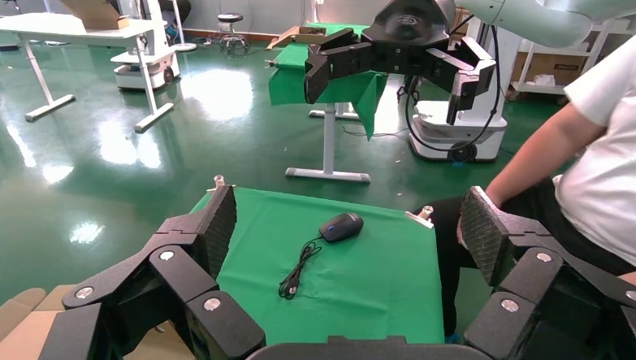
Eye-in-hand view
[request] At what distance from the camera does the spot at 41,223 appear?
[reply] 2127 millimeters
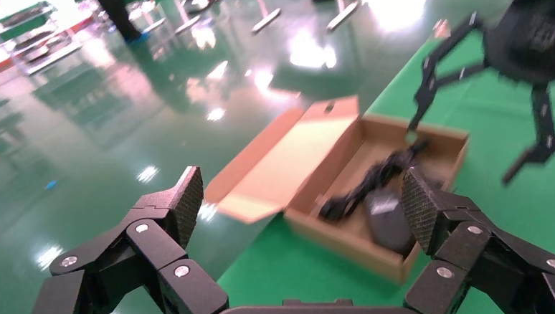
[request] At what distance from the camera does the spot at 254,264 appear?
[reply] 491 millimeters
